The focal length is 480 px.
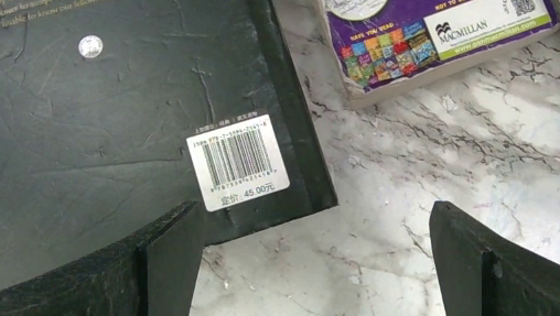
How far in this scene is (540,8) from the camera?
10.09 inches

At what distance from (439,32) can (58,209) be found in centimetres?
21.3

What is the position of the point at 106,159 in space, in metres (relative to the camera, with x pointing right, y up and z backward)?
(-0.069, 0.000, -0.201)

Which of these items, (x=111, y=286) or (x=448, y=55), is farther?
(x=448, y=55)

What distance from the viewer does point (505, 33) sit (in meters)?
0.259

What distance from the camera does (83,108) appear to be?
0.204 m

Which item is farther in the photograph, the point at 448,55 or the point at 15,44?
the point at 448,55

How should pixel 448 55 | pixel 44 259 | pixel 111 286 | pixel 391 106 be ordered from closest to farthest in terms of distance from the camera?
pixel 111 286
pixel 44 259
pixel 448 55
pixel 391 106

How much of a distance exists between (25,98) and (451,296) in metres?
0.181

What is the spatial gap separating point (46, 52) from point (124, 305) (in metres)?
0.149

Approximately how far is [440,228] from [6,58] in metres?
0.186

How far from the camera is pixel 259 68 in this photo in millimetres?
201

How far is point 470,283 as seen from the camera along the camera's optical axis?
103 mm

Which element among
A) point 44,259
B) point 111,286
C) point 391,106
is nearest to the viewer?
point 111,286

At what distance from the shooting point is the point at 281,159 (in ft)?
0.646

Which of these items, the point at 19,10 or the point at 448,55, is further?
the point at 448,55

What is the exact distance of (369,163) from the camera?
0.296 m

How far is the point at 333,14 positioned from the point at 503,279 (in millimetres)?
224

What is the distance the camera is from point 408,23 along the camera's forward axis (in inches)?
10.68

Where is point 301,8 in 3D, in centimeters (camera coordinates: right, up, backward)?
(1.5, 9.9, -31.5)

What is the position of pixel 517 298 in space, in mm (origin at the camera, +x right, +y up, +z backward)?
(40, -24, -76)

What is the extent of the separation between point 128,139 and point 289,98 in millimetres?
67

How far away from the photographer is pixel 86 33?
20.7cm
